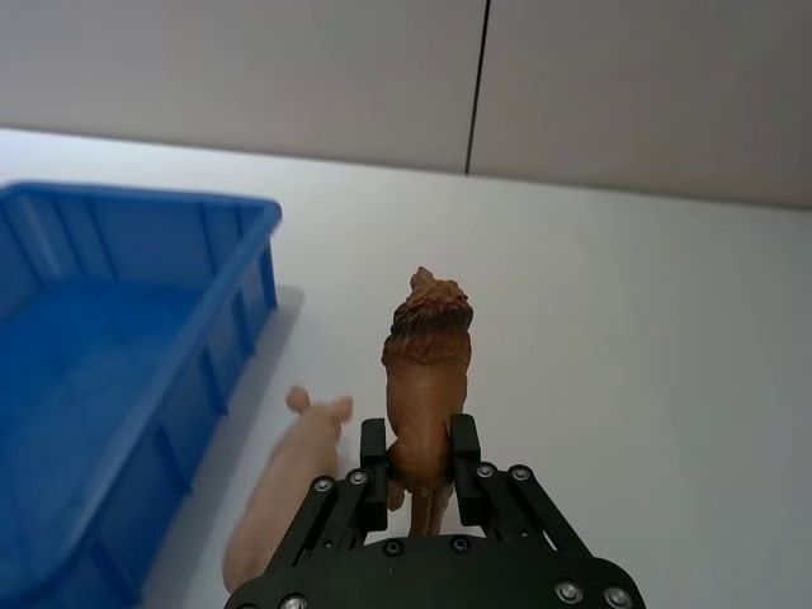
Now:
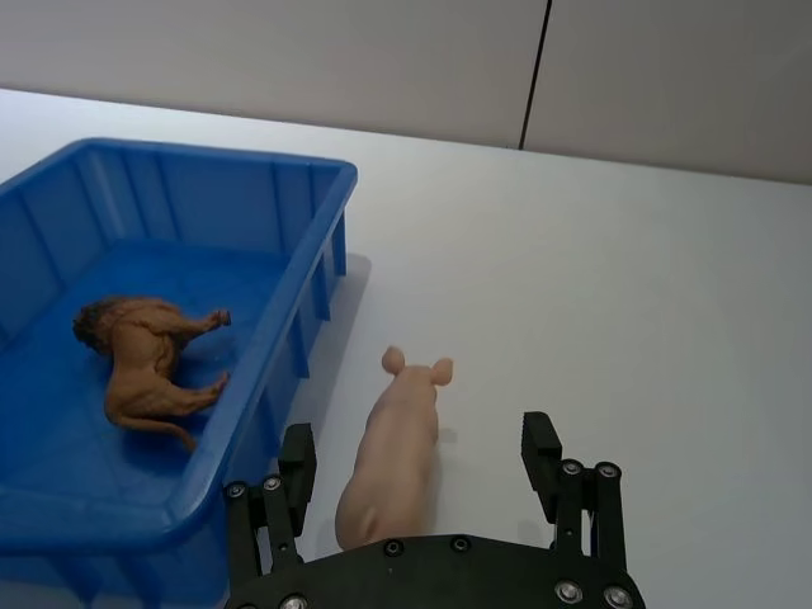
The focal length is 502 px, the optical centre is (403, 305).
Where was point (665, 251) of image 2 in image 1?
[593, 276]
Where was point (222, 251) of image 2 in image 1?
[157, 288]
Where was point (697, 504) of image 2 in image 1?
[593, 529]
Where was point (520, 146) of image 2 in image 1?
[466, 170]
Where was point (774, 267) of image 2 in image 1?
[695, 288]
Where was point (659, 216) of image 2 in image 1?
[590, 240]
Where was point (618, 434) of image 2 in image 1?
[526, 462]
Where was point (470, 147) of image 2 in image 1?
[415, 174]
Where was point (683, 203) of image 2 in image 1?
[615, 227]
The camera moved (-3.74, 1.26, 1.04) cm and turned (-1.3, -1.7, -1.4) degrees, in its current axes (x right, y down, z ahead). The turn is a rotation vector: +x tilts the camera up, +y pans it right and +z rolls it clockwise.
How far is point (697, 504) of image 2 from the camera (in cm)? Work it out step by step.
Same point in image 1: (593, 529)
Lens distortion: small
Corrected for the turn = (593, 529) rotated by (1.3, 1.7, 1.4) degrees = (603, 523)
Shift in x = 603 - 697 = -94 px
Pixels from centre = 603 - 403 = 200 px
Depth = (focal length * move right - pixels from centre * move ahead) / shift = (502 * (-3.74) - 200 * 1.04) / (-94) = (-1877.48 - 208) / (-94) = -2085.48 / (-94) = 22.2 cm
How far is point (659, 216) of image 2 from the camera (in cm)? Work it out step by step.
Same point in image 1: (590, 240)
Lens distortion: small
Corrected for the turn = (590, 240) rotated by (1.3, 1.7, 1.4) degrees = (609, 232)
Shift in x = 609 - 659 = -50 px
Pixels from centre = 609 - 403 = 206 px
Depth = (focal length * move right - pixels from centre * move ahead) / shift = (502 * (-3.74) - 206 * 1.04) / (-50) = (-1877.48 - 214.24) / (-50) = -2091.72 / (-50) = 41.8 cm
